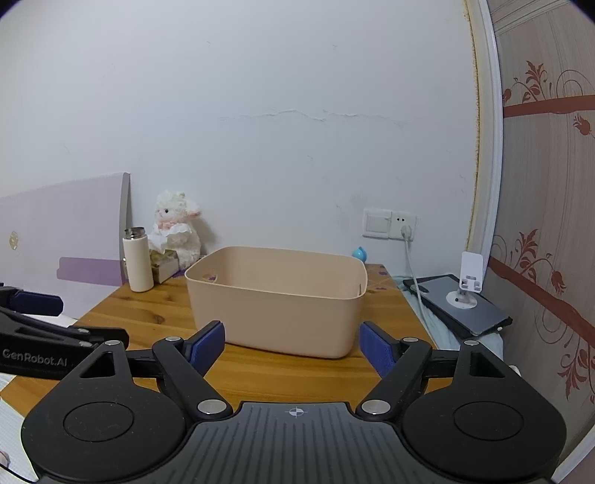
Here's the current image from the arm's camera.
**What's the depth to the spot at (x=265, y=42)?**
656 millimetres

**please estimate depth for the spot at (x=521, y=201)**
628 millimetres

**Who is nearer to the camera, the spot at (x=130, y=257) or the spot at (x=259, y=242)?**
the spot at (x=130, y=257)

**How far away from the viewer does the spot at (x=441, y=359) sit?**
83 millimetres

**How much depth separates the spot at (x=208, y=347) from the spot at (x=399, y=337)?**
387 millimetres

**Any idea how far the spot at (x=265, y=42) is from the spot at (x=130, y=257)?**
734 millimetres

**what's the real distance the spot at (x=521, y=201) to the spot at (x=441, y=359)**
866 millimetres

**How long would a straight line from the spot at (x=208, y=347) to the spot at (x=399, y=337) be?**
466 millimetres

